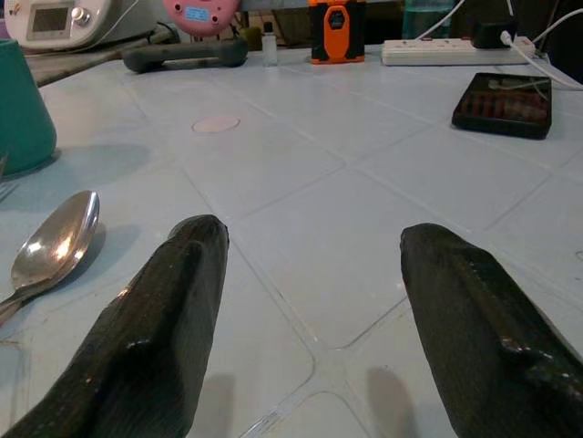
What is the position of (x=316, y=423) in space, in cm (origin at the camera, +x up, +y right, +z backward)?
(-7.1, 0.9, -12.4)

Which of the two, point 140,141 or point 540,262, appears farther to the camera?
point 140,141

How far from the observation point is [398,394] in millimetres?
130

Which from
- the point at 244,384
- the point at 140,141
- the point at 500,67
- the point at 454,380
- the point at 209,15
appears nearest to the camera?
the point at 454,380

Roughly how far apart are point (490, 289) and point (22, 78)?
1.121 feet

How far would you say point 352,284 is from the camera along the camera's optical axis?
175 mm

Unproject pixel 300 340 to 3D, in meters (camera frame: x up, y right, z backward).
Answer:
(-0.052, 0.005, -0.152)

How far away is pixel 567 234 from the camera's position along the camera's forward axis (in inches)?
7.61

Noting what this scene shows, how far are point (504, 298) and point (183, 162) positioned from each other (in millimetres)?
277

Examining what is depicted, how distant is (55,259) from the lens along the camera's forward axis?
188 millimetres

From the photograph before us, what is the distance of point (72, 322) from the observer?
16.9cm

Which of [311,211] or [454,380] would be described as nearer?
[454,380]

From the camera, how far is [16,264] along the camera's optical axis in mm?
188

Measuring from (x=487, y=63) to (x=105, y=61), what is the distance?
712 mm

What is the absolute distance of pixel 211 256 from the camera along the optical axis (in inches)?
3.34

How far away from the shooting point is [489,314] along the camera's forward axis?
0.06 metres

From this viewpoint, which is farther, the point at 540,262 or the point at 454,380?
the point at 540,262

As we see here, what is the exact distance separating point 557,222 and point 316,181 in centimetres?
14.4

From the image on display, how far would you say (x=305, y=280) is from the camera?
0.18m

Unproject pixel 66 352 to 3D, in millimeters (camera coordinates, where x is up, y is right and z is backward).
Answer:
(-59, -94, -156)

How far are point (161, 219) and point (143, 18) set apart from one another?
33.59 inches

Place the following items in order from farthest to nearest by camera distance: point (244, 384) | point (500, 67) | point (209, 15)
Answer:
point (209, 15), point (500, 67), point (244, 384)

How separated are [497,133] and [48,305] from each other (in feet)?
1.10
